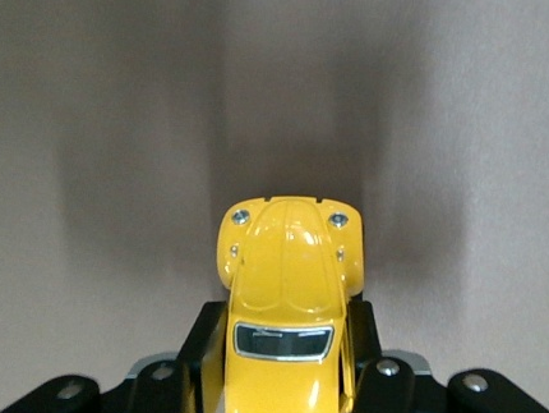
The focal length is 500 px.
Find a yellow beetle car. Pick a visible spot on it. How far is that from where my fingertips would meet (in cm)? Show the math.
Where the fingertips would meet: at (288, 325), depth ≈ 16.4 cm
Yellow beetle car: at (290, 251), depth ≈ 13.6 cm
Forward = object depth − fingertip depth = 13.6 − 16.4 = -2.8 cm
Right of the fingertips ≈ 0.2 cm
Down from the fingertips ≈ -3.1 cm
Distance = √(forward² + right² + down²) = √((-2.8)² + 0.2² + (-3.1)²) = 4.2 cm
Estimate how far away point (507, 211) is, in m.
0.165
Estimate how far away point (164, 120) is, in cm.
16.8
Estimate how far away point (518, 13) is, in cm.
15.7
